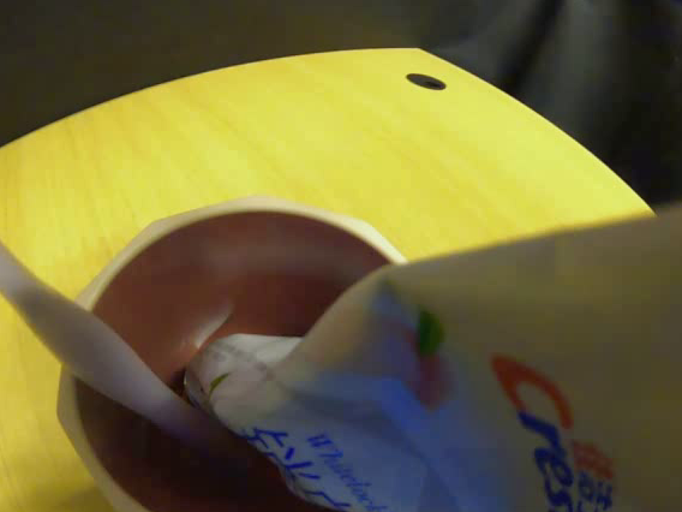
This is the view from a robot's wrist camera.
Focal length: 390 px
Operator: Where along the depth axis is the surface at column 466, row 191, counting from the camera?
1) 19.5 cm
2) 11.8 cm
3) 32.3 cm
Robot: 3
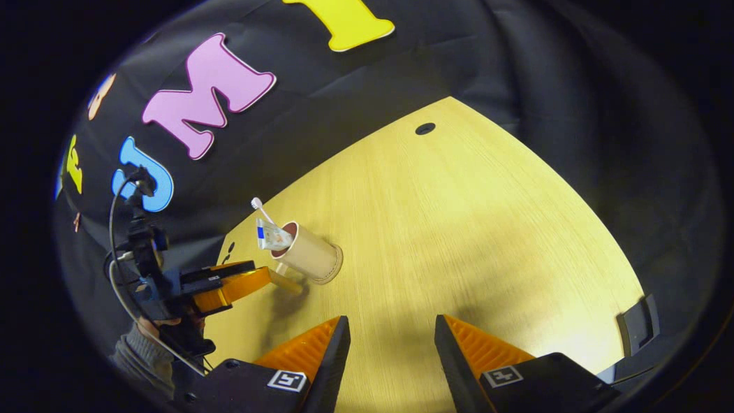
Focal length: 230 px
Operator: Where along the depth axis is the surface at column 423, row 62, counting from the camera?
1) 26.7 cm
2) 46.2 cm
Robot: 2
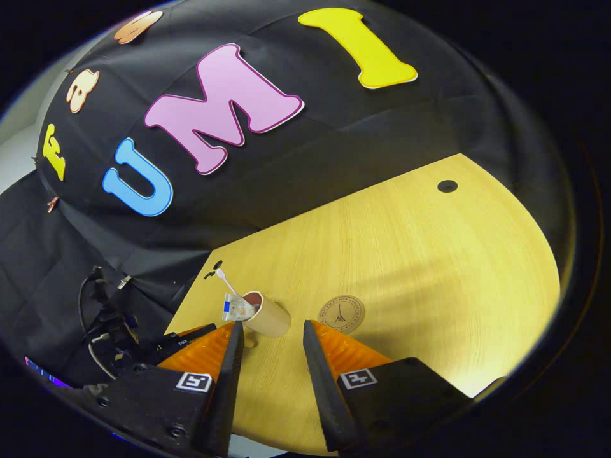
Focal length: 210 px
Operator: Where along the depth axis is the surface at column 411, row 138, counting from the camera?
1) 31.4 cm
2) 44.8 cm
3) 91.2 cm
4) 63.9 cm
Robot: 2
